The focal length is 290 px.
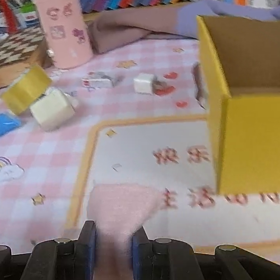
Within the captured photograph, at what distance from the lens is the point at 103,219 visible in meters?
0.126

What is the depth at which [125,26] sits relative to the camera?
0.618 m

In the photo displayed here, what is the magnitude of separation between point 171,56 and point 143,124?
0.701 ft

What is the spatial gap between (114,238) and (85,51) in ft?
1.659

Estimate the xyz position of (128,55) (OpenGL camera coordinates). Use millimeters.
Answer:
(-20, 168, -569)

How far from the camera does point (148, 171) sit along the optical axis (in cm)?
32.5

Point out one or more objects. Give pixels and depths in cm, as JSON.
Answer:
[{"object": "soft pink cloth", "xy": [121, 211], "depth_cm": 12.9}]

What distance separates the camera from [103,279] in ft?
0.396

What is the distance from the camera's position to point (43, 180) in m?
0.333

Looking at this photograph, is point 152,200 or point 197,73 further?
point 197,73

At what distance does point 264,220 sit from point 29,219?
0.243 m

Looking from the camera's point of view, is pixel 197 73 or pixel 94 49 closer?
pixel 197 73

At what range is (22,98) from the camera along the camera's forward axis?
420 mm

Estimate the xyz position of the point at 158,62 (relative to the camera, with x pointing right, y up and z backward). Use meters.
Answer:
(0.037, 0.143, -0.531)

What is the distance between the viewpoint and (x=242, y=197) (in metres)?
0.280

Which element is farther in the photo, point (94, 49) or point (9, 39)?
point (9, 39)

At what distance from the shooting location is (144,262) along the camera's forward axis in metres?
0.092

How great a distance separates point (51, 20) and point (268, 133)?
441 mm
